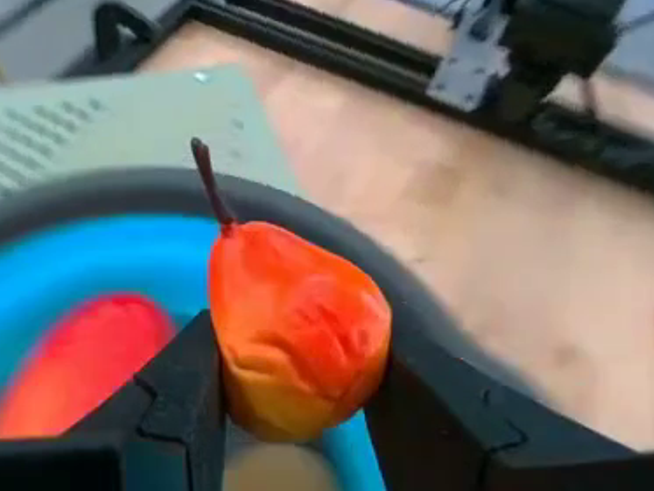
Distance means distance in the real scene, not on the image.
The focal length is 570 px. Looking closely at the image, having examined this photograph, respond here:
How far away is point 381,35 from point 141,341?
562mm

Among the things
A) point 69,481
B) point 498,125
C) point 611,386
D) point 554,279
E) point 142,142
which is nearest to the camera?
point 69,481

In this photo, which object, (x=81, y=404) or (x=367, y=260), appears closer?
(x=81, y=404)

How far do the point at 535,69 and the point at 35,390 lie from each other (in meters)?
0.540

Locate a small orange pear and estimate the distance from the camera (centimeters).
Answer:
(295,330), 8.2 centimeters

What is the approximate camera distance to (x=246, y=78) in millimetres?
364

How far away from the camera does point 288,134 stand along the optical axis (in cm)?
56.0

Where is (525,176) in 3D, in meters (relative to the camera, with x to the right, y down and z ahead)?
(0.191, -0.069, 0.588)

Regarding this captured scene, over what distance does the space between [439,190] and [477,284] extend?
0.104 metres

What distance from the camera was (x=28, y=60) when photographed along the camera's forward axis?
1.803 meters

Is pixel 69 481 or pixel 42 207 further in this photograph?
pixel 42 207

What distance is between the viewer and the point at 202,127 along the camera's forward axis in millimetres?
332

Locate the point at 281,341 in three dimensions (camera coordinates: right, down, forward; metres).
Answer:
(-0.007, 0.014, 0.082)

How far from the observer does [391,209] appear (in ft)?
1.735

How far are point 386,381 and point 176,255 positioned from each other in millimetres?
137

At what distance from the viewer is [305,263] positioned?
90mm

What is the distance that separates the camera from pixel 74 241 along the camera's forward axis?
0.194 m

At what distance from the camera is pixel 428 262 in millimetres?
501
